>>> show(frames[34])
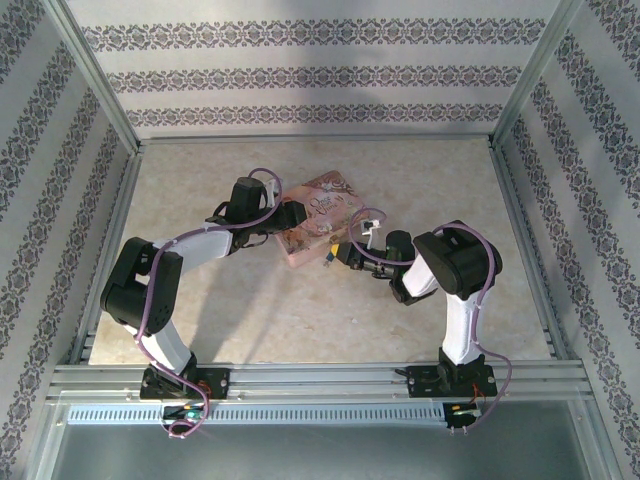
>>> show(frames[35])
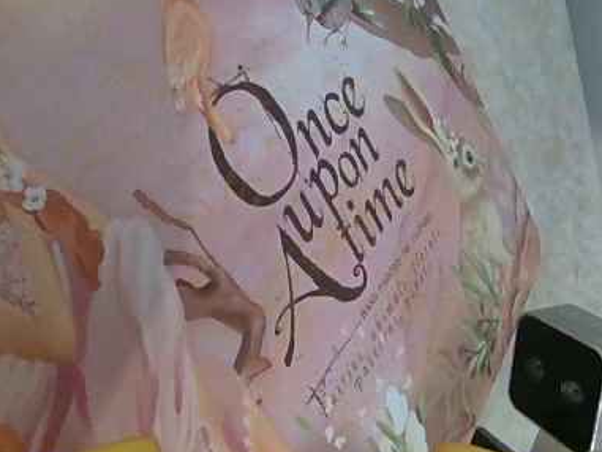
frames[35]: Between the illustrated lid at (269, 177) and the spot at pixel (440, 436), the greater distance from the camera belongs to the spot at pixel (440, 436).
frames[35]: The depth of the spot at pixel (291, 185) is 5.5 inches.
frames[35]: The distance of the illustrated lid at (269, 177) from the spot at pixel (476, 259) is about 3.6 inches.
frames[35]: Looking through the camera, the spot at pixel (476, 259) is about 7.9 inches away.
